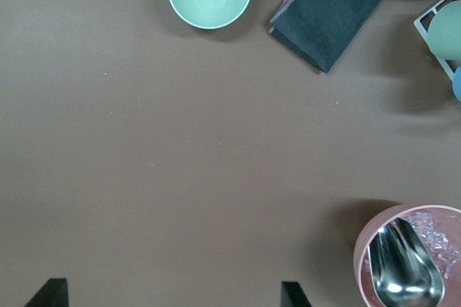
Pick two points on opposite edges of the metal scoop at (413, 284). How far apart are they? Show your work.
Real size ≈ 9.9 cm
Edge pixels: (383, 302), (438, 271)
Apparent size = √((438 - 383)² + (302 - 271)²) = 63 px
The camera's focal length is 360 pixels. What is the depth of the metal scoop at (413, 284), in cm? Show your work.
Depth = focal length × real size / apparent size = 360 × 9.9 / 63 = 56.6 cm
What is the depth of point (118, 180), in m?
0.61
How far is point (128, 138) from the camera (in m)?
0.59
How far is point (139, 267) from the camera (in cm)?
63.0
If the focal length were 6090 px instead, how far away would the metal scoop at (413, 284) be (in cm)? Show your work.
Depth = focal length × real size / apparent size = 6090 × 9.9 / 63 = 957.0 cm
